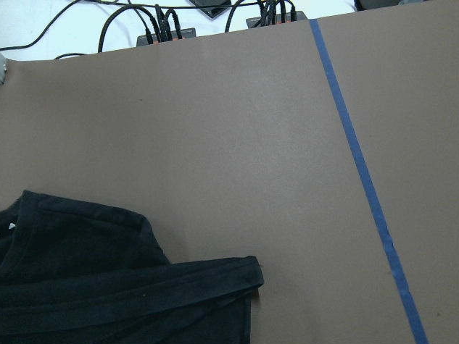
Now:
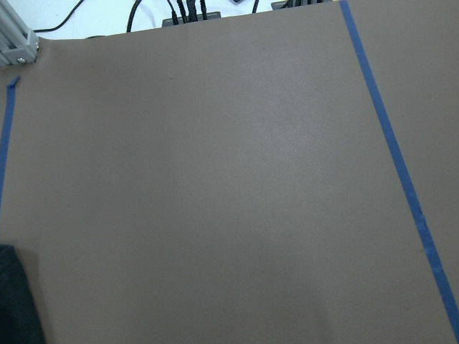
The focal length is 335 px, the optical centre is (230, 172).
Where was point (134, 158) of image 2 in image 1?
[103, 182]
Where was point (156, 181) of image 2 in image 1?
[125, 205]
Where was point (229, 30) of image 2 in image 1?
[200, 49]
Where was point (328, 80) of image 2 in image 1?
[298, 100]
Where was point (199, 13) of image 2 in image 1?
[173, 30]
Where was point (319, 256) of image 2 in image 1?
[288, 280]
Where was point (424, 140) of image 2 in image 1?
[392, 159]
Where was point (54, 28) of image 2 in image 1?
[28, 45]
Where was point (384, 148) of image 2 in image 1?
[353, 169]
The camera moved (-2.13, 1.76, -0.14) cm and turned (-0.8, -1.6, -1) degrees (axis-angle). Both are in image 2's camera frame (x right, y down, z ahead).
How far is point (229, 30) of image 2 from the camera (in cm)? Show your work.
In image 1: (200, 49)
Lens distortion: small
Corrected for the turn = (200, 49) rotated by (0.8, 1.6, 1) degrees = (211, 43)
Shift in x = 211 - 229 = -18 px
Pixels from centre = 211 - 230 = -19 px
Depth = (focal length * move right - pixels from centre * move ahead) / shift = (335 * (-2.13) - (-19) * (-0.14)) / (-18) = (-713.55 - 2.66) / (-18) = -716.21 / (-18) = 39.8 cm
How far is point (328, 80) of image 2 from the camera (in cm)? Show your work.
In image 1: (298, 100)
Lens distortion: small
Corrected for the turn = (298, 100) rotated by (0.8, 1.6, 1) degrees = (309, 96)
Shift in x = 309 - 328 = -19 px
Pixels from centre = 309 - 230 = 79 px
Depth = (focal length * move right - pixels from centre * move ahead) / shift = (335 * (-2.13) - 79 * (-0.14)) / (-19) = (-713.55 - (-11.06)) / (-19) = -702.49 / (-19) = 37.0 cm
